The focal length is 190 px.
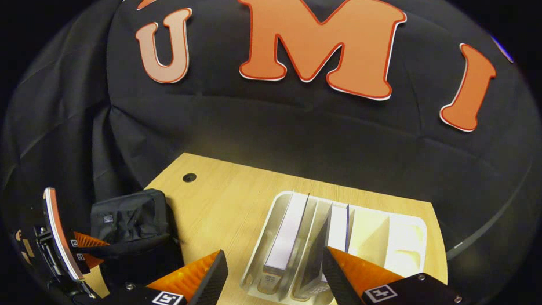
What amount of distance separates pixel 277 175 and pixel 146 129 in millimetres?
657

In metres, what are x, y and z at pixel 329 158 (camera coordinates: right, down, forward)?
(0.183, 0.019, 0.563)

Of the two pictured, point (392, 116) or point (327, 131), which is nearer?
point (392, 116)

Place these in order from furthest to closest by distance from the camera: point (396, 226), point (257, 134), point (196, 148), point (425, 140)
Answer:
point (196, 148) → point (257, 134) → point (425, 140) → point (396, 226)

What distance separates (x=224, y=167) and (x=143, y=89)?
0.497 metres

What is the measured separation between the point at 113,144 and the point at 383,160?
118.4 cm

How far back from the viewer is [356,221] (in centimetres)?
37.0

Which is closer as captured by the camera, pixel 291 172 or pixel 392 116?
pixel 392 116

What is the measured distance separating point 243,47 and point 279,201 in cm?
41.9

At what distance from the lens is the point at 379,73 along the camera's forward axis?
33.2 cm

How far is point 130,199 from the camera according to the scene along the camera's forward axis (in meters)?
0.480

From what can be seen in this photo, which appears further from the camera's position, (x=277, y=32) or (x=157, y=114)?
(x=157, y=114)

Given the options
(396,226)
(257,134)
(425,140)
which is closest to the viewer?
(396,226)

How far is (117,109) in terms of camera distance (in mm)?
692

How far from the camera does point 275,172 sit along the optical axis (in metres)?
0.681

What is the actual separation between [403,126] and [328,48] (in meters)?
0.286

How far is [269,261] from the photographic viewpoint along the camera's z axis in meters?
0.206

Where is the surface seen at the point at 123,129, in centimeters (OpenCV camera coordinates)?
(-74.5, -16.2, 73.0)

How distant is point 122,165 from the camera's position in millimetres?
772

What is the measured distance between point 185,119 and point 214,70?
0.263 m

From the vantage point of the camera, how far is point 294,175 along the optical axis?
66.9cm

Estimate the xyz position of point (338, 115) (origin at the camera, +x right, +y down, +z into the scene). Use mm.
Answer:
(171, -110, 450)

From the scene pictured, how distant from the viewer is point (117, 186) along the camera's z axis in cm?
70.4
